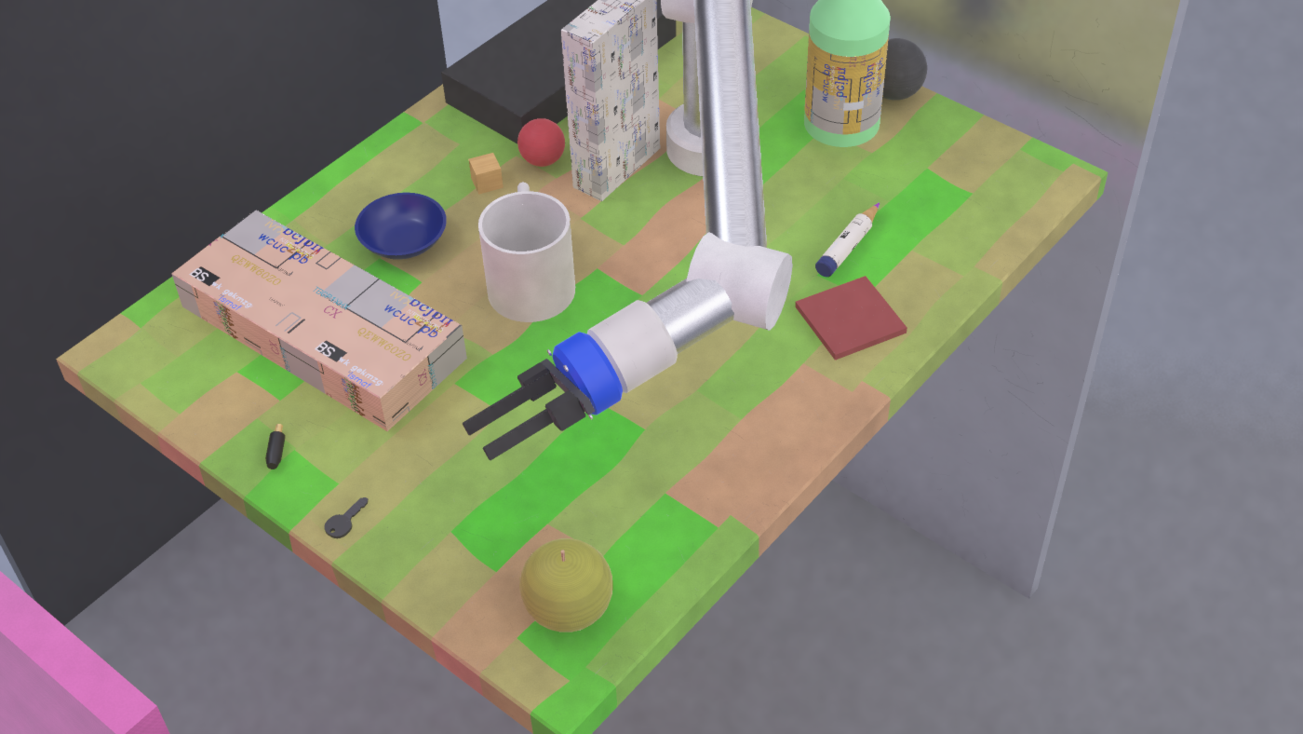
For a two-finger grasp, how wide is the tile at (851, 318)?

7 cm

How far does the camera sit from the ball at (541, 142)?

150 cm

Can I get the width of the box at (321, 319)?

10 cm

